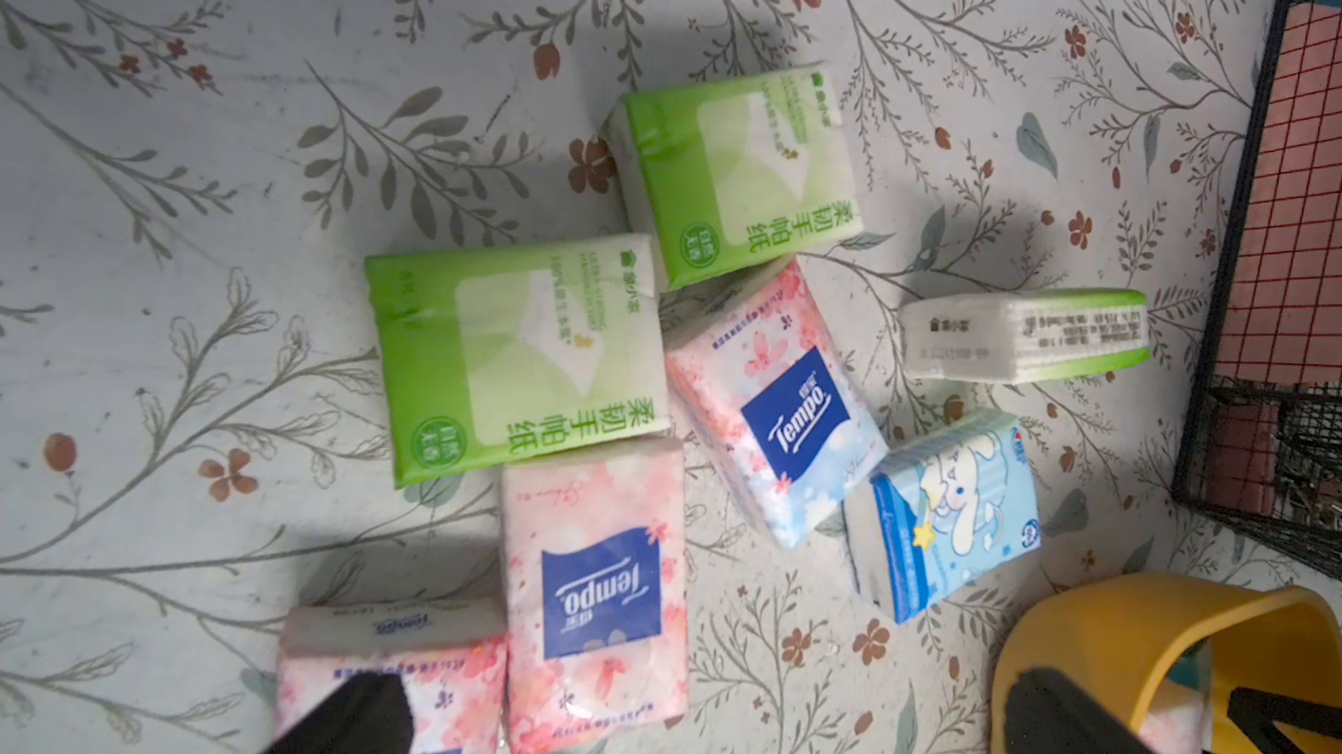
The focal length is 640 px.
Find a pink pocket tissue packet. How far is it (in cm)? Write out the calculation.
Position in the image: (788, 430)
Edge pixels: (723, 301), (838, 508)
Size in pixels = √((838 - 723)² + (508 - 301)²) = 237 px
Real size ≈ 7.4 cm
Depth = focal length · real size / size in pixels = 640 · 7.4 / 237 = 20.0 cm
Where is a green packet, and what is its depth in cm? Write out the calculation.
Position in the image: (522, 355)
Edge pixels: (384, 372), (659, 334)
Size in pixels = √((659 - 384)² + (372 - 334)²) = 278 px
Real size ≈ 7.0 cm
Depth = focal length · real size / size in pixels = 640 · 7.0 / 278 = 16.1 cm
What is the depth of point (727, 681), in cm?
22.4
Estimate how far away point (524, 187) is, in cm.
19.2
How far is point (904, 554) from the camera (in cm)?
22.4
